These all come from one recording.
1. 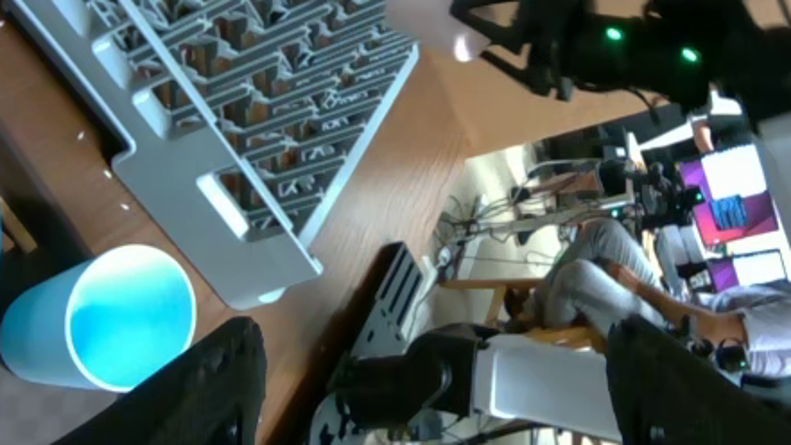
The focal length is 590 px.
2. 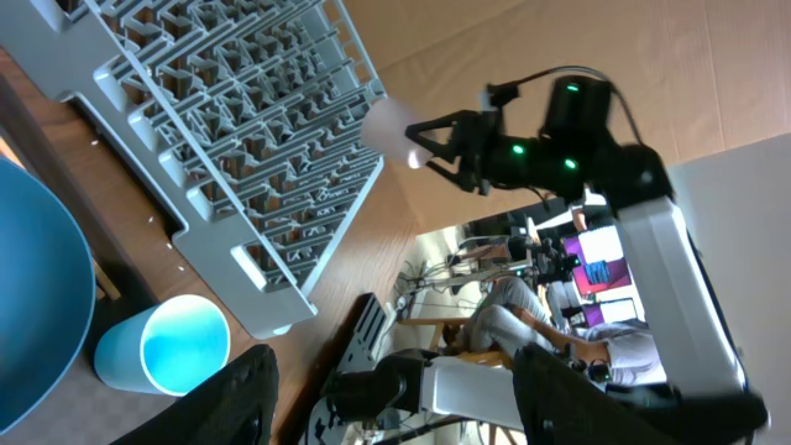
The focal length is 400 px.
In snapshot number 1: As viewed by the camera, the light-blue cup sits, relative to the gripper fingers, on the left.
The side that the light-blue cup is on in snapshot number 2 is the left.
